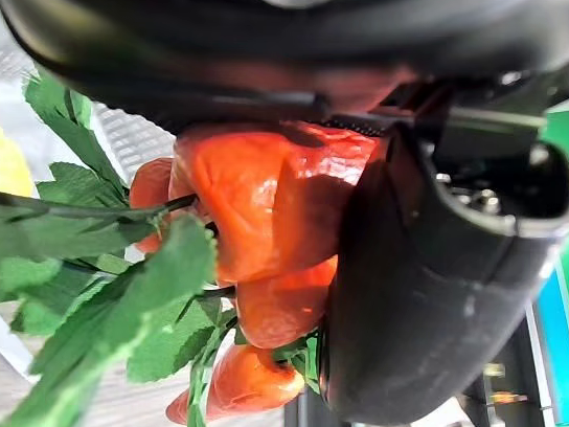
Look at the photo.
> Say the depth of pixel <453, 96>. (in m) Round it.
0.05 m.
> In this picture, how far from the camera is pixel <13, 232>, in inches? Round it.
3 in.
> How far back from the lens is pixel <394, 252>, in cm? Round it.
5 cm.
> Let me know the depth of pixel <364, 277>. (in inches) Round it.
2 in.
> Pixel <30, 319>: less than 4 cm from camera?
No.
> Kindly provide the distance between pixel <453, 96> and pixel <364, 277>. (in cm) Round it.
3 cm.
